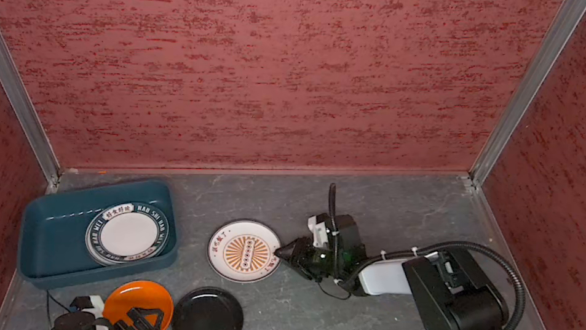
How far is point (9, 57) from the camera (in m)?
1.013
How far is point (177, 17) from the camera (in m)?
0.935
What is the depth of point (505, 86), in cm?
107.7
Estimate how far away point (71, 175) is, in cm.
125.7
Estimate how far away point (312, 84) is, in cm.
106.2
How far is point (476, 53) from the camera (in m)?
1.015
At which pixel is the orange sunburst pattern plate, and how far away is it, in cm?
(241, 250), 106.8 cm
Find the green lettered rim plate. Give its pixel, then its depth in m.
(128, 233), 1.070 m
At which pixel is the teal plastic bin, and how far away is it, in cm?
(55, 250), 106.7 cm
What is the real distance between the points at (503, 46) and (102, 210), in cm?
101.6
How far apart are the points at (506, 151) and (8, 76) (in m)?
1.253
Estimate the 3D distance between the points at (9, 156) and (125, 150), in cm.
28.9
